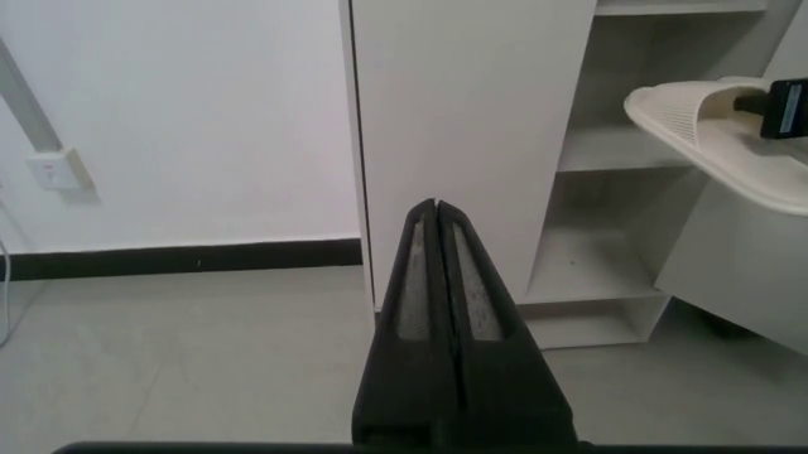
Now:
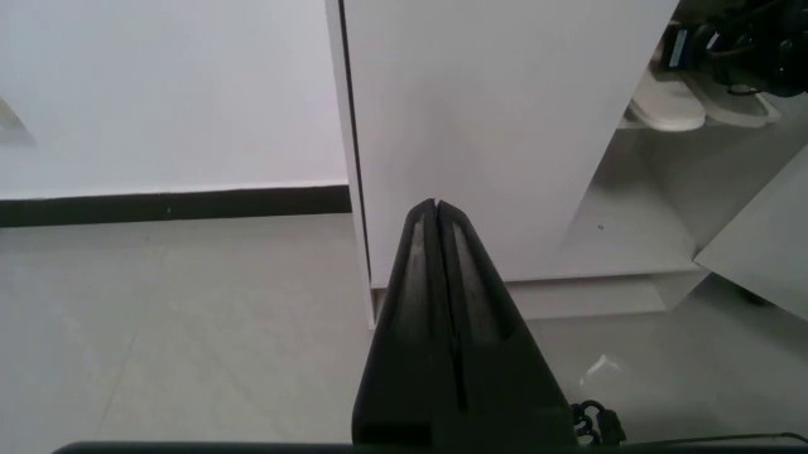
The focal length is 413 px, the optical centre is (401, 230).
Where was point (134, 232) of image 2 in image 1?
[168, 281]
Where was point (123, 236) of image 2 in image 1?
[158, 284]
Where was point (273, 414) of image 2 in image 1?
[288, 434]
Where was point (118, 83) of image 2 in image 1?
[176, 153]
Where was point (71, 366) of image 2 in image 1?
[105, 395]
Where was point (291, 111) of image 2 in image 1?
[311, 174]
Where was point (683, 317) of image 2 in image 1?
[657, 346]
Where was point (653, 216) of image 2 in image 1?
[616, 253]
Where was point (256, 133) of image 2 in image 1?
[282, 192]
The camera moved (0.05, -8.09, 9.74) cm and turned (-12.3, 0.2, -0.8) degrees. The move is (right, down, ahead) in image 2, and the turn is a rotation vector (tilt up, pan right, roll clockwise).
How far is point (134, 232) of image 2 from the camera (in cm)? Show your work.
Match in image 1: (168, 281)
Lens distortion: small
Corrected for the turn = (168, 281) rotated by (12.3, -0.2, 0.8) degrees = (167, 189)
Disparity in y = 189 - 232 = -43 px
Pixels from centre = 189 - 230 = -41 px
Depth = (focal length * move down - pixels from centre * move ahead) / disparity = (413 * (-8.09) - (-41) * 9.74) / (-43) = (-3341.17 - (-399.34)) / (-43) = -2941.83 / (-43) = 68.4 cm
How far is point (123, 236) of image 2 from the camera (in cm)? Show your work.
Match in image 1: (158, 284)
Lens distortion: small
Corrected for the turn = (158, 284) rotated by (12.3, -0.2, 0.8) degrees = (157, 192)
Disparity in y = 192 - 236 = -44 px
Pixels from centre = 192 - 230 = -38 px
Depth = (focal length * move down - pixels from centre * move ahead) / disparity = (413 * (-8.09) - (-38) * 9.74) / (-44) = (-3341.17 - (-370.12)) / (-44) = -2971.05 / (-44) = 67.5 cm
